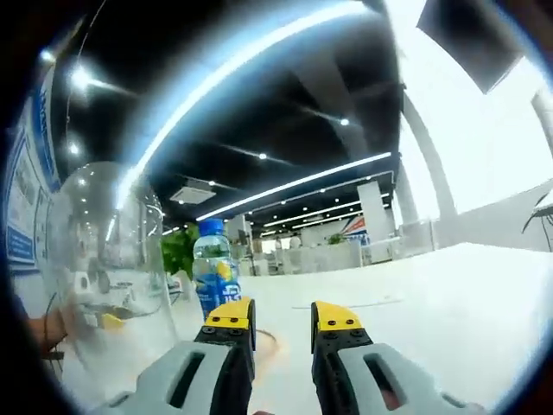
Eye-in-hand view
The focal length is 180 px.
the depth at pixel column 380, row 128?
285.5 centimetres
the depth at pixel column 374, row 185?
467.1 centimetres
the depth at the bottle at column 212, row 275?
22.6 centimetres
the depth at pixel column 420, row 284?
36.7 centimetres
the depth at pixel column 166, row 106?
177.9 centimetres
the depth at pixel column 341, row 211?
501.9 centimetres
